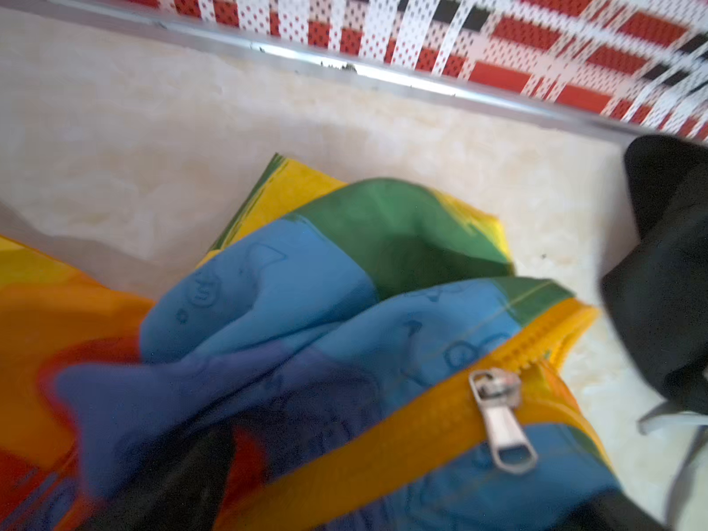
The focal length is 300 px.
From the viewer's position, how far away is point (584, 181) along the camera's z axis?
0.283 m

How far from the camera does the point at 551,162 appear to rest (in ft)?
0.922

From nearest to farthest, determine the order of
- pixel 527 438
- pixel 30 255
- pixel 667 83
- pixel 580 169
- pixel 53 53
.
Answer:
pixel 527 438
pixel 30 255
pixel 53 53
pixel 580 169
pixel 667 83

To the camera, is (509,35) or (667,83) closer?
(509,35)

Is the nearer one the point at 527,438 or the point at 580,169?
the point at 527,438

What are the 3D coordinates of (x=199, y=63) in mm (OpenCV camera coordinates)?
(-116, -143, 231)

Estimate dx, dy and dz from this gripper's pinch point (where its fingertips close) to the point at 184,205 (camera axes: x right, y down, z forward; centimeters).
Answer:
(-11.5, -8.7, 10.7)

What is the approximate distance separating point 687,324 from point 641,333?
0.109ft

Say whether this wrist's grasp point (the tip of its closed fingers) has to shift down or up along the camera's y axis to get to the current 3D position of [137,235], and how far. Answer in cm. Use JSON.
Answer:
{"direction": "up", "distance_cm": 6.8}

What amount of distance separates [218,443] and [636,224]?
38.7 centimetres

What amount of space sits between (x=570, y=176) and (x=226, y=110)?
31.3 cm

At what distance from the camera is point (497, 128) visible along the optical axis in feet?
0.910

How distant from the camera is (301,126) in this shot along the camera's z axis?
0.772 ft

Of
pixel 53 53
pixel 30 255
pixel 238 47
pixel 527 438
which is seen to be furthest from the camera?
pixel 238 47

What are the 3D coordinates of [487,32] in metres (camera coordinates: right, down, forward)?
(0.130, -0.210, 0.277)

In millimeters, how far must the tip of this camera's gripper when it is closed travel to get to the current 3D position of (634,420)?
266

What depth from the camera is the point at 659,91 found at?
32.9 centimetres

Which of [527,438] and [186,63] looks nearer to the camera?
[527,438]

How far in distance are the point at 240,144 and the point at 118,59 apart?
101mm

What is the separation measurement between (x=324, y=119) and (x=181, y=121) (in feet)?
0.335

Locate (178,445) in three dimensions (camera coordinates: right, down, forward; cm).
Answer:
(-4.7, 4.6, 8.4)

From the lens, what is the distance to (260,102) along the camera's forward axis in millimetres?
233

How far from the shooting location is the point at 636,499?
0.209m

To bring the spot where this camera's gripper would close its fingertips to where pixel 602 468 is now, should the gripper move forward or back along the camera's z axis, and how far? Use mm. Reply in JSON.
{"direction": "back", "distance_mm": 35}

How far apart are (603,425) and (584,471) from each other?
0.757ft

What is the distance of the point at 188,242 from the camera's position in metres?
0.196

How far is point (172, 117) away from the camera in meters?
0.216
